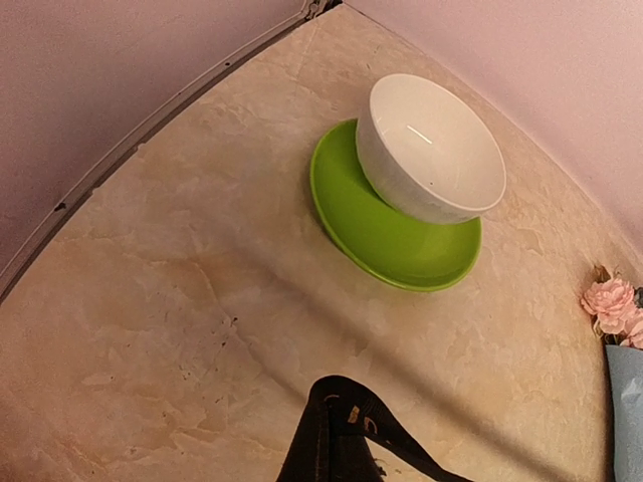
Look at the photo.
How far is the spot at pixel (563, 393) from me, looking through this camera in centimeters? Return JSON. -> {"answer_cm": 26.3}
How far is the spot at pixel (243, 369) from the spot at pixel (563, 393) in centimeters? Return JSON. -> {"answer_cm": 29.3}
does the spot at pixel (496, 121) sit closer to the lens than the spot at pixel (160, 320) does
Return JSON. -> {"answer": false}
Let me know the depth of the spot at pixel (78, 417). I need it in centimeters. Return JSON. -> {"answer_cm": 13.9}
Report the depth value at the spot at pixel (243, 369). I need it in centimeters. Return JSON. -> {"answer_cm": 18.5}
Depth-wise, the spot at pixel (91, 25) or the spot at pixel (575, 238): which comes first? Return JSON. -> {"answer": "spot at pixel (91, 25)"}
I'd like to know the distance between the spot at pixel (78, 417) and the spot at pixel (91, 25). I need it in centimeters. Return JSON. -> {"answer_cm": 22.2}
